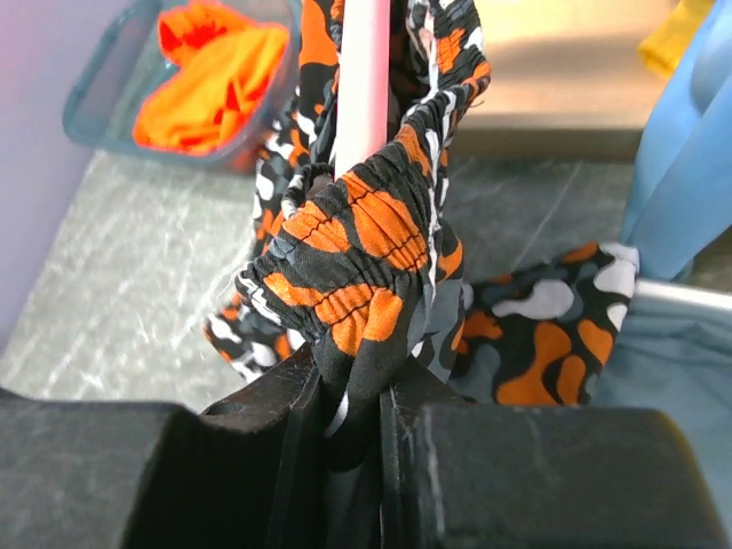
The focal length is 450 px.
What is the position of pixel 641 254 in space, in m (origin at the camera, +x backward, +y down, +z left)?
(-0.298, -0.012, -0.178)

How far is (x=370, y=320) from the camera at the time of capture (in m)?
0.09

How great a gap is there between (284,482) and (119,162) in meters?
0.76

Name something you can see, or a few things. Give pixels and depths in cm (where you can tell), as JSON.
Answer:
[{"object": "hanger", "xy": [364, 69]}, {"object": "shorts", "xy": [355, 246], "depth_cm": 9.3}]

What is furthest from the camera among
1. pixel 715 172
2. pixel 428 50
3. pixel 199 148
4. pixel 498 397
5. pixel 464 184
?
pixel 199 148

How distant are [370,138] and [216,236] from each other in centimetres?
50.6

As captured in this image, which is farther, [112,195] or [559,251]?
[112,195]

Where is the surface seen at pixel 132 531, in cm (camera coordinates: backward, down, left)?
(-3.1, 1.8, 1.7)

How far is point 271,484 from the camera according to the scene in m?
0.06

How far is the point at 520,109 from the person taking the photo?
46.4 centimetres

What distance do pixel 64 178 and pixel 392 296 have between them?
0.81 m

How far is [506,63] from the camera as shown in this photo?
489mm

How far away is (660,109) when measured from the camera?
1.173 ft

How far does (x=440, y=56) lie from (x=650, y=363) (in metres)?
0.29

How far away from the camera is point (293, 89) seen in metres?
0.51

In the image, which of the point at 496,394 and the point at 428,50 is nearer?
the point at 428,50

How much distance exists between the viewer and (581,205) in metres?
0.42

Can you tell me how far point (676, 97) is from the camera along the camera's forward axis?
0.34 m
